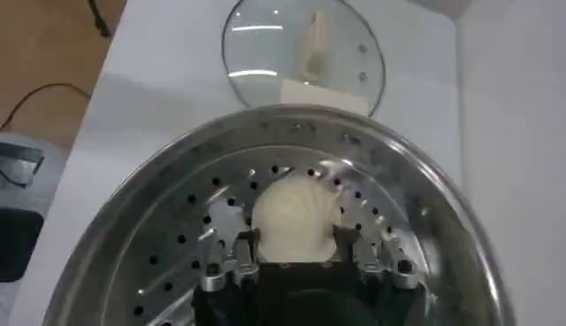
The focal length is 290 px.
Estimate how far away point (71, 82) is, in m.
1.083
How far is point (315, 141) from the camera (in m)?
0.248
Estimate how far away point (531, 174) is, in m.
0.400
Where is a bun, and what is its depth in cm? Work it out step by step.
Location: (294, 219)
Opposite edges: (252, 218), (340, 215)
Span in the image = √((340 - 252)² + (218 - 215)²) = 88 px
True span ≈ 6.6 cm
Distance from the camera = focal length · true span / span in the image = 290 · 6.6 / 88 = 21.8 cm
